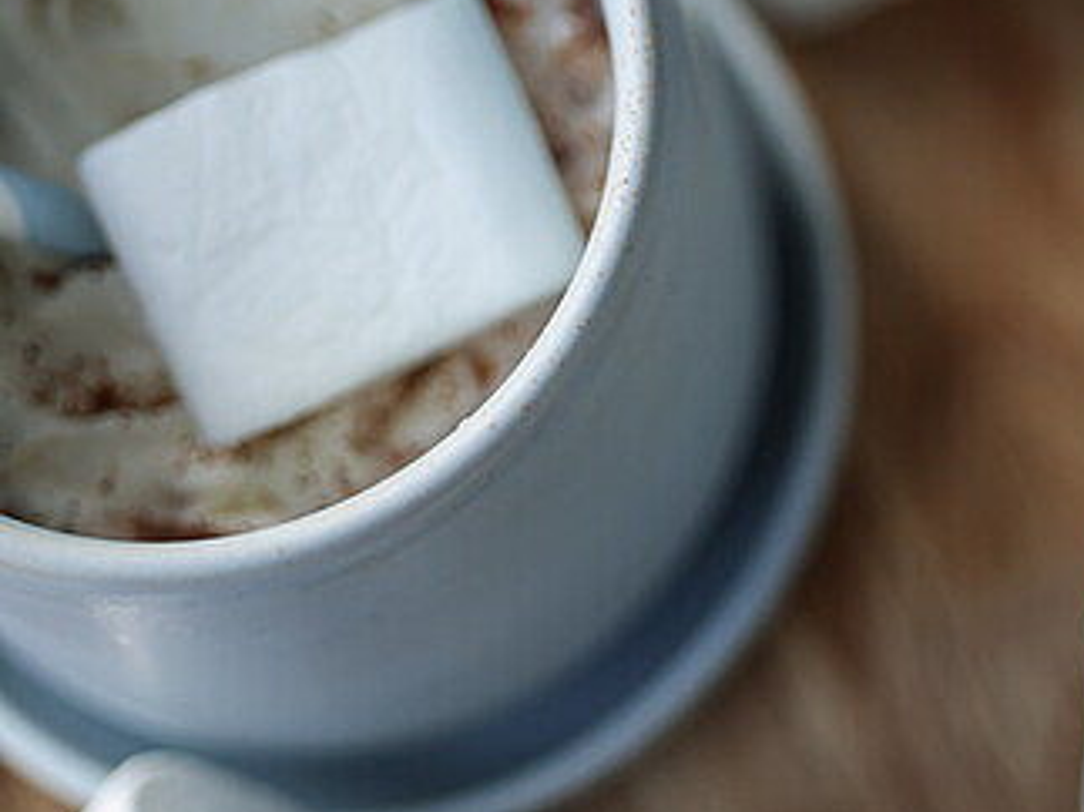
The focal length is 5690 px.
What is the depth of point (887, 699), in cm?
49.9
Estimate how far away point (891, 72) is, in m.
0.52
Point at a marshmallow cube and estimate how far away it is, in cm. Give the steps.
Pixel: (333, 216)
Edge pixels: (139, 307), (535, 119)
Size in the image = sqrt((535 - 139)^2 + (307 - 119)^2) = 438 px
Real size: about 3.6 cm
Depth = focal length * real size / size in the image = 5690 * 3.6 / 438 = 46.8 cm
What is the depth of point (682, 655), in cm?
49.7
